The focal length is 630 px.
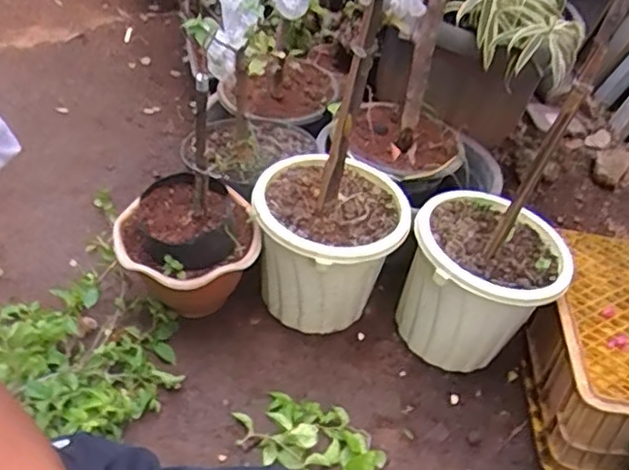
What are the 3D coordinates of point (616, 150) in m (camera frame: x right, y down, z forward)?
(0.822, -0.225, 1.778)

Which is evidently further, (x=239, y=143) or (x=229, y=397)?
(x=239, y=143)

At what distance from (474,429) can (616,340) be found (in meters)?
0.273

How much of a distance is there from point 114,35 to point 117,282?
1.034m

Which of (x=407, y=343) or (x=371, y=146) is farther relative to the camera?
(x=371, y=146)

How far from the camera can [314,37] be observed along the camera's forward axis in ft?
5.632

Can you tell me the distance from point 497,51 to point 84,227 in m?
0.896

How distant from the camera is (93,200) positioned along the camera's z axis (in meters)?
1.381

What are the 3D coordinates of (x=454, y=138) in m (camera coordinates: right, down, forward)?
(0.297, -0.203, 1.382)

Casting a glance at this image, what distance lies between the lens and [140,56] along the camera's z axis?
1.854m

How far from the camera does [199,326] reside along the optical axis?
45.56 inches

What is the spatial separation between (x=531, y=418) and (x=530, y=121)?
1010 mm

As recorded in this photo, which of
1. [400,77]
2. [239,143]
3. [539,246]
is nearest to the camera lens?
[539,246]

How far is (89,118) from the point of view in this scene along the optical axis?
164.7 centimetres

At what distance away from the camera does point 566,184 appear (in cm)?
170.4

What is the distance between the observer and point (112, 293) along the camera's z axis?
1.207 m

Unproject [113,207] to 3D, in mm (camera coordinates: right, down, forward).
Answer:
(-448, -58, 1400)

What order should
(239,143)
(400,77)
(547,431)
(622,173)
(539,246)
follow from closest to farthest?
(547,431)
(539,246)
(239,143)
(400,77)
(622,173)

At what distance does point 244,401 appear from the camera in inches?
41.14

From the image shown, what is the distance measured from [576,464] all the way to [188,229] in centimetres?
72.0

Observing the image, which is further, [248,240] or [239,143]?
[239,143]

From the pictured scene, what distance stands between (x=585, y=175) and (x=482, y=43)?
0.643m

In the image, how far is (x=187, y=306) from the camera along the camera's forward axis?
1.131 m
